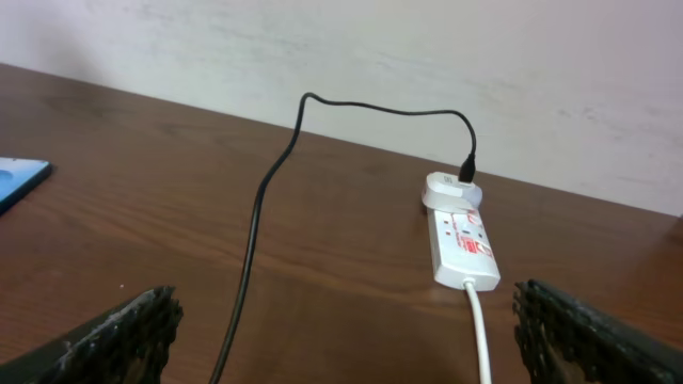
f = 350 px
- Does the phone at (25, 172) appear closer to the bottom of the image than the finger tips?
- No.
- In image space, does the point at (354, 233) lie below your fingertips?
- No.
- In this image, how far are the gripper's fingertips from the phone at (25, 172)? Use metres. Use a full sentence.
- The phone at (25, 172) lies roughly 0.437 meters from the fingertips.
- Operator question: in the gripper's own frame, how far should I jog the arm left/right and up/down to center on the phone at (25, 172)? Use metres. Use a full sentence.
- The alignment correction needed for the phone at (25, 172) in the gripper frame is 0.339 meters to the left and 0.064 meters down.
